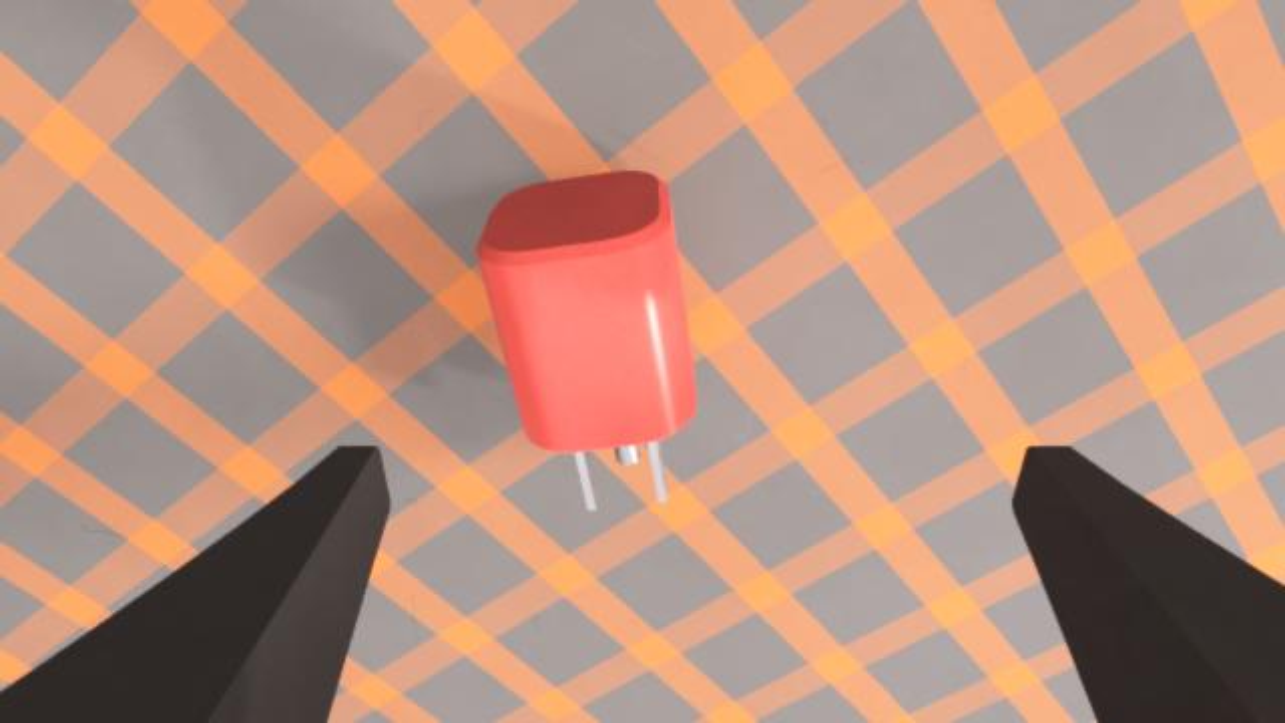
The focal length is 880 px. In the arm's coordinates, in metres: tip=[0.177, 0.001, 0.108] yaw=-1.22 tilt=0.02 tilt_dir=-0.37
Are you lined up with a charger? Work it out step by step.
Charger: at (591, 316)
Spot straight below the gripper: (689, 355)
Error right in the image ≈ -0.016 m
Error up in the image ≈ 0.012 m
Image right, in the arm's axes = (cos(yaw), sin(yaw)) = (cos(-1.22), sin(-1.22)) = (0.344, -0.939)
Image up, in the arm's axes = (-sin(yaw), cos(yaw)) = (0.939, 0.344)
Move = error right × image right + error up × image up = -0.016 × (0.344, -0.939) + 0.012 × (0.939, 0.344) = (0.006, 0.019) m
Goal = tip + move = (0.177, 0.001) + (0.006, 0.019) = (0.183, 0.020) m
Length of the move = √(0.006² + 0.019²) = 0.01992 m
Lined up (within 0.02 m)? 0.01992 < 0.02, so yes
